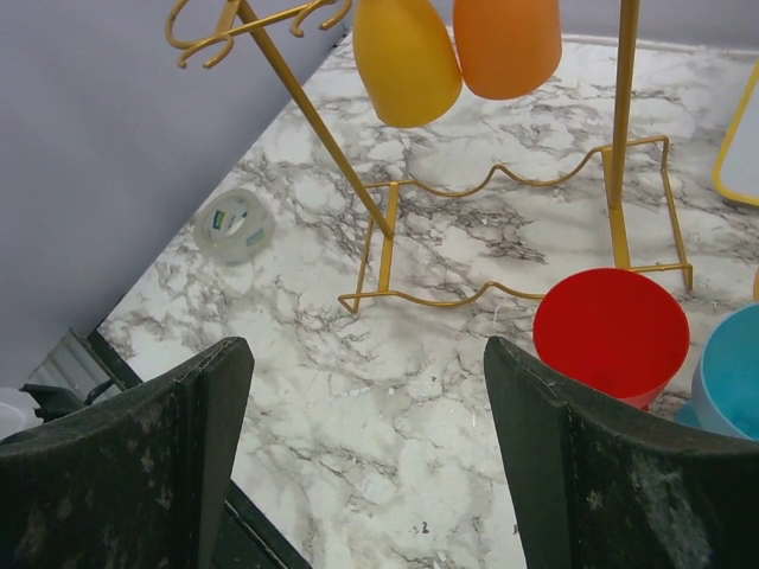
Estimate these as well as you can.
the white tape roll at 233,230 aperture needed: 4.3 inches
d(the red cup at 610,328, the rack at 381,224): 10.3 inches
